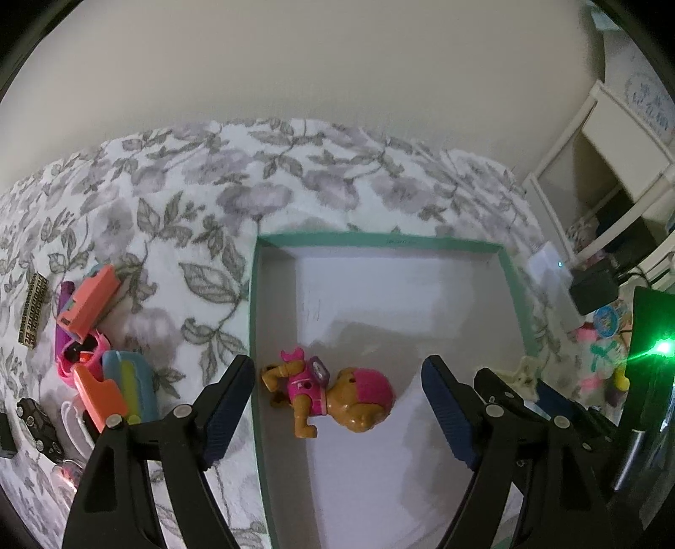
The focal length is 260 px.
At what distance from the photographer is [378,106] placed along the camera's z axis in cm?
28.8

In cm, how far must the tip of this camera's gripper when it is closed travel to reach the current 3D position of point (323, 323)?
5.5

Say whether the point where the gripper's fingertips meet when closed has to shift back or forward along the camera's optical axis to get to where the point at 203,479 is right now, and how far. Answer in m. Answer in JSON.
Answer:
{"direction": "back", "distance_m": 0.085}

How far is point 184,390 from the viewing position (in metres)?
0.148

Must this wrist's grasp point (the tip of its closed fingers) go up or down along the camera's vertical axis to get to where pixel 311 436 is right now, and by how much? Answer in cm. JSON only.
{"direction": "down", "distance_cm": 4.4}

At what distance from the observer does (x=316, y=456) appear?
14.5cm

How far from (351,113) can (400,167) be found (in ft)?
0.380

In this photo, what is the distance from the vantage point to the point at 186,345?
16.1cm

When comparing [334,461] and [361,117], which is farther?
[361,117]

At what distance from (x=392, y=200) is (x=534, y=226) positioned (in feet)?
0.798

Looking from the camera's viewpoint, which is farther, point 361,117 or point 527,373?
point 361,117

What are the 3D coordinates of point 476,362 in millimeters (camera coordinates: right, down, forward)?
(118, 61, 190)

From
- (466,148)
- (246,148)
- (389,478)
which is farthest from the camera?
(466,148)

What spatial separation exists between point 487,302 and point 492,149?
305mm

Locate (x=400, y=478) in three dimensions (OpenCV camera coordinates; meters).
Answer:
(0.045, 0.133, 0.144)

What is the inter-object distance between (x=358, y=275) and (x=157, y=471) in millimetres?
220

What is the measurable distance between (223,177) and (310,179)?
0.292 ft

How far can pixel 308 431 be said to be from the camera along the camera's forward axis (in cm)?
12.5

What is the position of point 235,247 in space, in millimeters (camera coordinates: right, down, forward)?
(-82, -35, 199)

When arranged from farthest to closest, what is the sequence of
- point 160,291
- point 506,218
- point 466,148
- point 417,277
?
point 466,148 → point 506,218 → point 417,277 → point 160,291

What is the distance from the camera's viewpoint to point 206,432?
0.200 ft

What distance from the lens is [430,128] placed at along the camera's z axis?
314 mm

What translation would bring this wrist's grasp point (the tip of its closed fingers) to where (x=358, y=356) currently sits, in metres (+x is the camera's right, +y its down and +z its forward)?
(0.016, 0.012, 0.047)

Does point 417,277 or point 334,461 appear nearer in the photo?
point 334,461

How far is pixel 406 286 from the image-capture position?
0.207m

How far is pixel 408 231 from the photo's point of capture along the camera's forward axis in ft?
0.773

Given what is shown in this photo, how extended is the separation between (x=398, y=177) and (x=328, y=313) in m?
0.181
